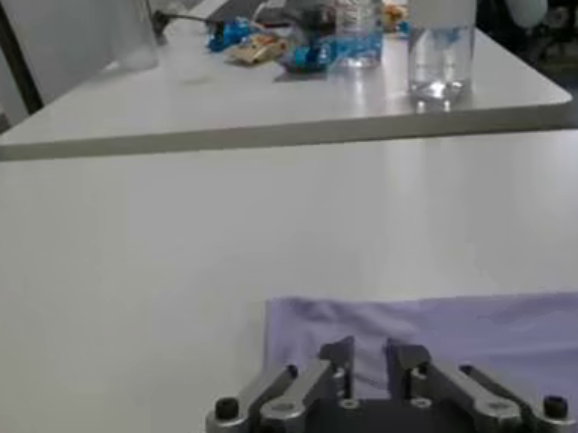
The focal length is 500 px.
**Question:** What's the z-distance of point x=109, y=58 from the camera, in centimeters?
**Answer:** 233.4 centimeters

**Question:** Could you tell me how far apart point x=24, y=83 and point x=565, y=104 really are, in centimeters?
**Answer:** 175.3 centimeters

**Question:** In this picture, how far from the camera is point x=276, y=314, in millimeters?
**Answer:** 259 millimeters

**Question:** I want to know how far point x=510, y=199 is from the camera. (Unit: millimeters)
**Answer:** 322 millimeters

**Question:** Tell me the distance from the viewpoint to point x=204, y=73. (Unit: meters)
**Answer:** 0.690 meters

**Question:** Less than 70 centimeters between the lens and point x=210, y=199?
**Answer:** yes

